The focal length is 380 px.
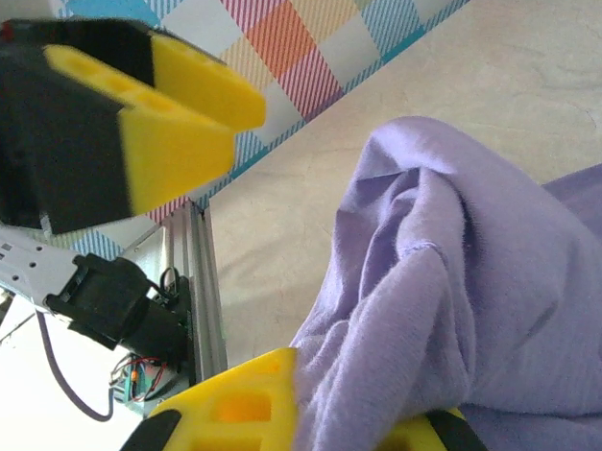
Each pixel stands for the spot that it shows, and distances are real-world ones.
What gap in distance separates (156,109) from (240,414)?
9.0cm

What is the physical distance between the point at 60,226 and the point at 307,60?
58.8 centimetres

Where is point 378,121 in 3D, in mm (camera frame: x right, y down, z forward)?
(108, -145, 525)

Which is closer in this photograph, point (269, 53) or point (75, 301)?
point (75, 301)

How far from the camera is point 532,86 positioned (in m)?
0.402

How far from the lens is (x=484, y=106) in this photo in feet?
1.392

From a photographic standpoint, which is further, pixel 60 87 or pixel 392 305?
pixel 60 87

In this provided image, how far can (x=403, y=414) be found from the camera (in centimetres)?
6.1

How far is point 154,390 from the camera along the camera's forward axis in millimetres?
429

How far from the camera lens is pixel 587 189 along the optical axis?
0.262 meters

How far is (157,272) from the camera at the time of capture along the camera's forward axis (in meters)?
0.605

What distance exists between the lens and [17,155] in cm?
12.1

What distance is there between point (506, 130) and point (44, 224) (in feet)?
1.329

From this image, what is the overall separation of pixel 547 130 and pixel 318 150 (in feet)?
0.971

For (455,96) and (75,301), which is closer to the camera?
(75,301)

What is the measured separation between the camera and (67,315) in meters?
0.362

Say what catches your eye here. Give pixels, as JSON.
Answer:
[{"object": "shirt", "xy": [445, 284]}]

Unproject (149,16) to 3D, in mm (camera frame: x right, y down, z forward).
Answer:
(-219, -302, 538)
